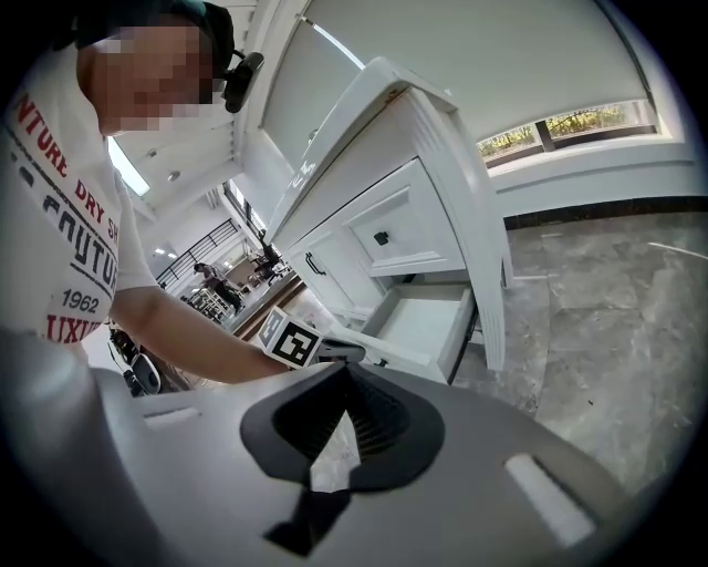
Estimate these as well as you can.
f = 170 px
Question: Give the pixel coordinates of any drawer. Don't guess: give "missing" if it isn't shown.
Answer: <426, 322>

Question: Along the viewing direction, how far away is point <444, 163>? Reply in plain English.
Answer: Its depth is about 20 cm.

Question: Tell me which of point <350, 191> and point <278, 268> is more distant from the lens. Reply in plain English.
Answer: Farther: point <278, 268>

